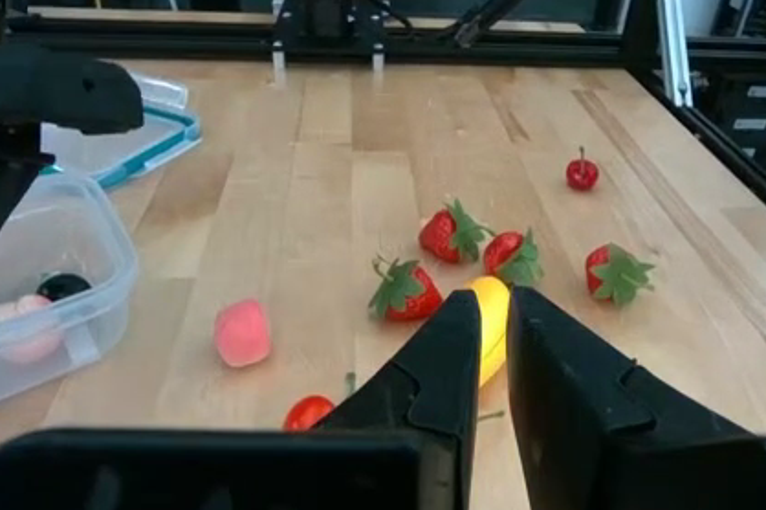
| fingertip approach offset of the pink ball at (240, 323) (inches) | 6.3 |
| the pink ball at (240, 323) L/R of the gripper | left |
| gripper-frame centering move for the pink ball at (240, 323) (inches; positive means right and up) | -4.3, -3.8 |
